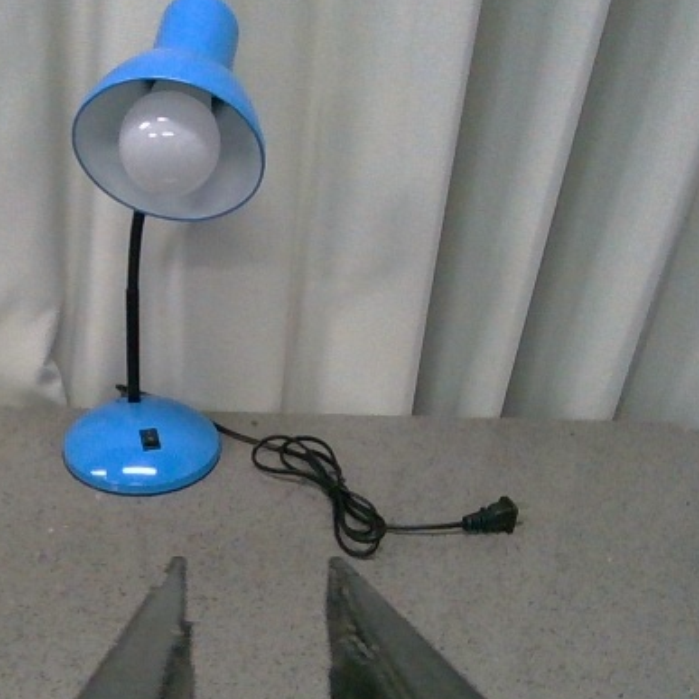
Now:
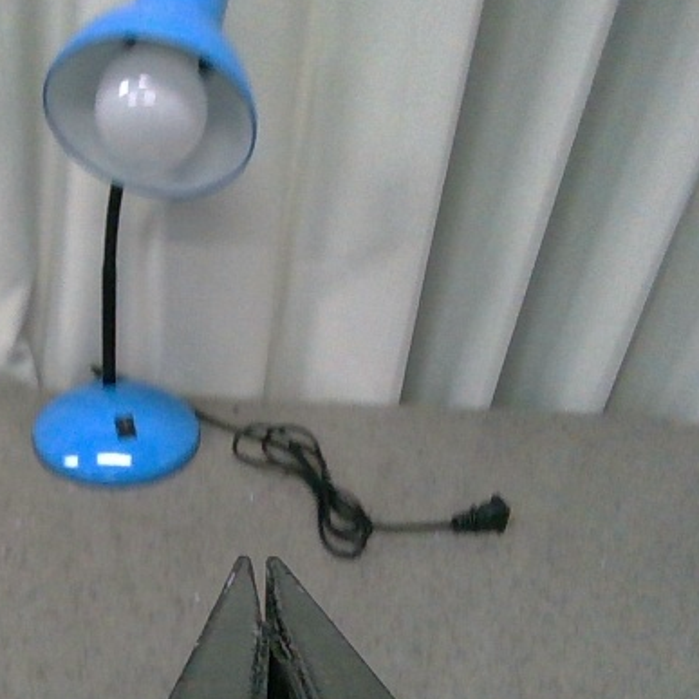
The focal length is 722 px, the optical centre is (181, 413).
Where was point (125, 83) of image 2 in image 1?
[146, 122]
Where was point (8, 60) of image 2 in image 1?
[37, 102]
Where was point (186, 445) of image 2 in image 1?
[208, 456]
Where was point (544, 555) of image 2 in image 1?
[553, 552]
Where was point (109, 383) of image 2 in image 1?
[134, 400]
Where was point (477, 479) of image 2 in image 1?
[487, 483]
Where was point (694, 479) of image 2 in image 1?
out of view
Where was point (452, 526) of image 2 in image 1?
[463, 526]
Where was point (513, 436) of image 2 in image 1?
[523, 442]
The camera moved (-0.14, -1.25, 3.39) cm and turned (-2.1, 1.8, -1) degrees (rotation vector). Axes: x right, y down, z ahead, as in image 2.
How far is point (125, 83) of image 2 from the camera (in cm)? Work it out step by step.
Same point in image 1: (146, 122)
Lens distortion: small
Without the rotation = (146, 122) rotated by (2.1, -1.8, 1) degrees = (128, 89)
Parallax in y = 89 − 83 = 6 px, too small to triangulate
Depth ≈ 36.5 cm
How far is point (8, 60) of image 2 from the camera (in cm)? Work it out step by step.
Same point in image 1: (37, 102)
Lens distortion: small
Without the rotation = (37, 102) rotated by (2.1, -1.8, 1) degrees = (16, 65)
Parallax in x = 16 − 8 = 8 px, too small to triangulate
Depth ≈ 52.6 cm
